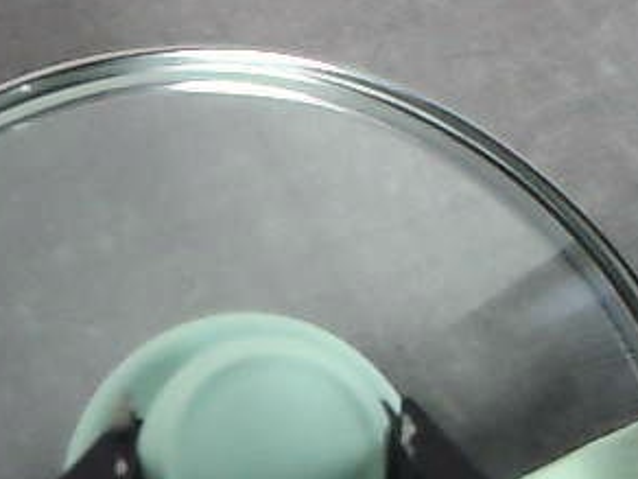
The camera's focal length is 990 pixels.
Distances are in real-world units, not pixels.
**Question:** What is the Euclidean distance between the spot at pixel (x=199, y=445) and the spot at pixel (x=475, y=449)?
**Answer:** 30.8 cm

**Question:** What is the depth value of the spot at pixel (x=599, y=396)?
**Answer:** 40.1 cm

**Question:** What is the range offset of the spot at pixel (x=197, y=241) behind the spot at pixel (x=191, y=469)?
**Answer:** 31.4 cm

